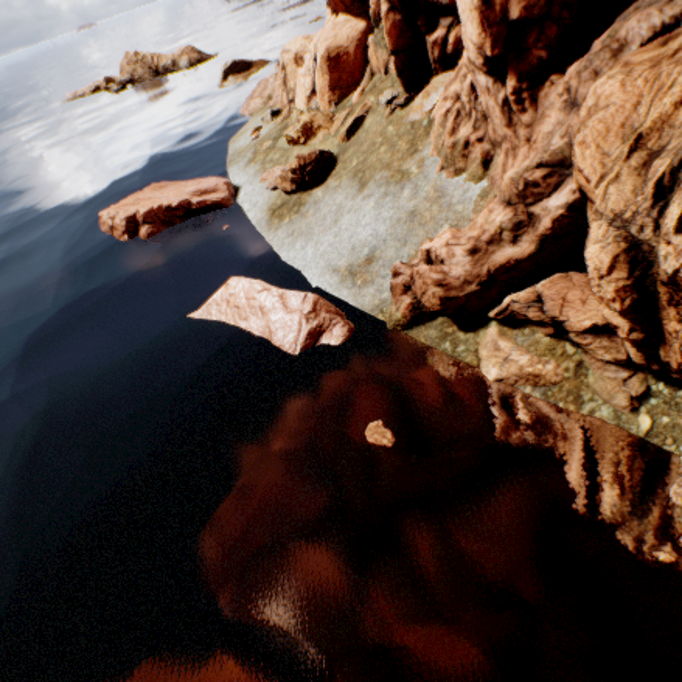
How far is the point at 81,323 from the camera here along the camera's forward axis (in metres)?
12.4

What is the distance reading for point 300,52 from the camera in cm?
1730

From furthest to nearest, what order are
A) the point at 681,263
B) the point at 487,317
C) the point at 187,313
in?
the point at 187,313 → the point at 487,317 → the point at 681,263

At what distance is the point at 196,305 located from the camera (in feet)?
38.2

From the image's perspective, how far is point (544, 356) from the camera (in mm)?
7340

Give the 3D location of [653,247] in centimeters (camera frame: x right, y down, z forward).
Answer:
(312, -95, 507)

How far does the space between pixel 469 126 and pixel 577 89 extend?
3.13 m

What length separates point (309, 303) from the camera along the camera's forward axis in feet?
31.0

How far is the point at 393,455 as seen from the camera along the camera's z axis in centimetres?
716

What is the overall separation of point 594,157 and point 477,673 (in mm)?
5401

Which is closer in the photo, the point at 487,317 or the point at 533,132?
the point at 533,132

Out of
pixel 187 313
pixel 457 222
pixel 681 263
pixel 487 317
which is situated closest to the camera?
pixel 681 263

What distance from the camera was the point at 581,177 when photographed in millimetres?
5653

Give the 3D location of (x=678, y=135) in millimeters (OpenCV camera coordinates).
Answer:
(3274, -2013, 4868)

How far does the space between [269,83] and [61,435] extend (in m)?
21.7

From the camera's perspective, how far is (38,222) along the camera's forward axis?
1983 cm

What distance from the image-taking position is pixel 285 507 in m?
6.97

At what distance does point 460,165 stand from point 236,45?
45.0 m

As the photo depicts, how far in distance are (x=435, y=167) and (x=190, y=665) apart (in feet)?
30.1

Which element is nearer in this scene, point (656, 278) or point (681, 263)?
point (681, 263)

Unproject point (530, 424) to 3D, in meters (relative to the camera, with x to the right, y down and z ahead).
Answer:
(2.58, 1.12, 6.98)

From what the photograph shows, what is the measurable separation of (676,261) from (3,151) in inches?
1727

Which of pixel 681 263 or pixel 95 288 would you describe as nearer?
pixel 681 263
